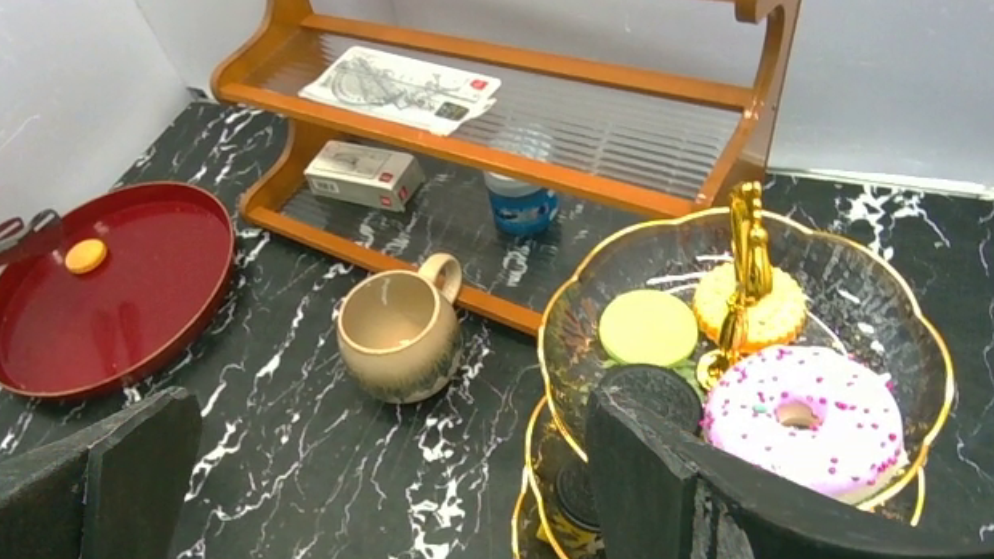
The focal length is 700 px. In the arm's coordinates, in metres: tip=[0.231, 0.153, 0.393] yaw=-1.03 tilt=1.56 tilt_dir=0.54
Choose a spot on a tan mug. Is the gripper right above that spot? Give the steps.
Tan mug: at (390, 314)
Where the gripper would land: below the picture
Gap right in the picture ≈ -0.092 m
Gap up in the picture ≈ 0.300 m
Picture right, in the arm's axes = (cos(yaw), sin(yaw)) = (cos(-1.03), sin(-1.03)) = (0.515, -0.857)
Picture up, in the arm's axes = (-sin(yaw), cos(yaw)) = (0.857, 0.515)
Move = gap right × picture right + gap up × picture up = -0.092 × (0.515, -0.857) + 0.300 × (0.857, 0.515) = (0.210, 0.233) m
New position = tip + move = (0.231, 0.153) + (0.210, 0.233) = (0.441, 0.386) m
Distance to move = √(0.210² + 0.233²) = 0.314 m
Lined up (within 0.02 m)? 0.314 ≥ 0.02, so no
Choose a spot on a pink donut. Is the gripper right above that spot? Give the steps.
Pink donut: at (802, 409)
Where the gripper would land: below the picture
Gap right in the picture ≈ 0.129 m
Gap up in the picture ≈ 0.063 m
Picture right, in the arm's axes = (cos(yaw), sin(yaw)) = (cos(-1.03), sin(-1.03)) = (0.515, -0.857)
Picture up, in the arm's axes = (-sin(yaw), cos(yaw)) = (0.857, 0.515)
Move = gap right × picture right + gap up × picture up = 0.129 × (0.515, -0.857) + 0.063 × (0.857, 0.515) = (0.120, -0.078) m
New position = tip + move = (0.231, 0.153) + (0.120, -0.078) = (0.351, 0.075) m
Distance to move = √(0.120² + (-0.078)²) = 0.143 m
Lined up (within 0.02 m)? 0.143 ≥ 0.02, so no
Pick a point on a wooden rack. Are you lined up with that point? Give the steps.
Wooden rack: at (659, 133)
Where the gripper would land: below the picture
Gap right in the picture ≈ 0.141 m
Gap up in the picture ≈ 0.354 m
Picture right, in the arm's axes = (cos(yaw), sin(yaw)) = (cos(-1.03), sin(-1.03)) = (0.515, -0.857)
Picture up, in the arm's axes = (-sin(yaw), cos(yaw)) = (0.857, 0.515)
Move = gap right × picture right + gap up × picture up = 0.141 × (0.515, -0.857) + 0.354 × (0.857, 0.515) = (0.376, 0.061) m
New position = tip + move = (0.231, 0.153) + (0.376, 0.061) = (0.607, 0.214) m
Distance to move = √(0.376² + 0.061²) = 0.381 m
Lined up (within 0.02 m)? 0.381 ≥ 0.02, so no
